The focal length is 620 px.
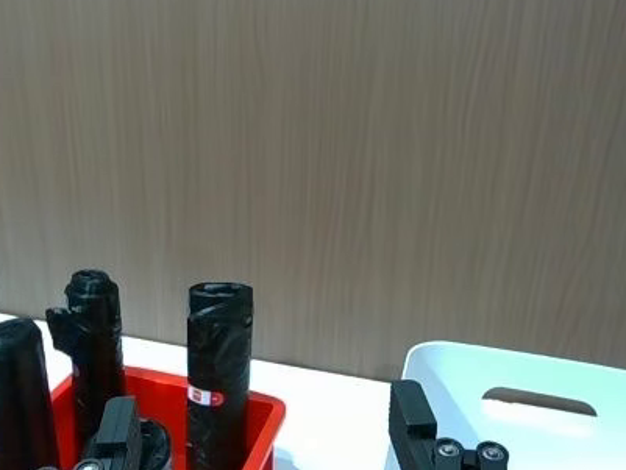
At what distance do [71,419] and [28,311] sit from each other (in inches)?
11.14

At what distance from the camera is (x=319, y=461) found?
1.687 feet

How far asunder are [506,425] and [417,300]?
15.0 centimetres

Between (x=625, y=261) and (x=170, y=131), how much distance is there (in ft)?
1.38

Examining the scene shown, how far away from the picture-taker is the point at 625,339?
0.56m

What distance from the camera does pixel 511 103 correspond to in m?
0.52

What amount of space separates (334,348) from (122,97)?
1.079 ft

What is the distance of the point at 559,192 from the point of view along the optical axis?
0.54 meters

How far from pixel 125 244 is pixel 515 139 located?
1.295 feet

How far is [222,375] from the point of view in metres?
0.42

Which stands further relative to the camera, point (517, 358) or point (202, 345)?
point (517, 358)

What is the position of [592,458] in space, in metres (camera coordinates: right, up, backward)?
(0.200, -0.161, -0.468)

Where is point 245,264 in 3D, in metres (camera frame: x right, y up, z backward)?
(-0.069, -0.030, -0.620)

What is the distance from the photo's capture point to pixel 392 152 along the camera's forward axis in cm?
55.3

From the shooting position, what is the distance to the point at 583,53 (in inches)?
19.52

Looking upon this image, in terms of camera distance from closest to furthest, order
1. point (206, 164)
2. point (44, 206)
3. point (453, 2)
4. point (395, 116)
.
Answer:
1. point (453, 2)
2. point (395, 116)
3. point (206, 164)
4. point (44, 206)

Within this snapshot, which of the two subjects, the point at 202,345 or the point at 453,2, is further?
the point at 453,2

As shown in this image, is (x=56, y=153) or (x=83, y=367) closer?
(x=83, y=367)

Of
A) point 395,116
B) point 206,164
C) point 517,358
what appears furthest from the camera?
point 206,164

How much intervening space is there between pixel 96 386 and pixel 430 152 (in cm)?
33.6

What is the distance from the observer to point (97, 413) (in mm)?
452

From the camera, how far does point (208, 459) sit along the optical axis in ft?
1.41

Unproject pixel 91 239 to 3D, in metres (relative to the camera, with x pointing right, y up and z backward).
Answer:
(-0.241, -0.005, -0.647)
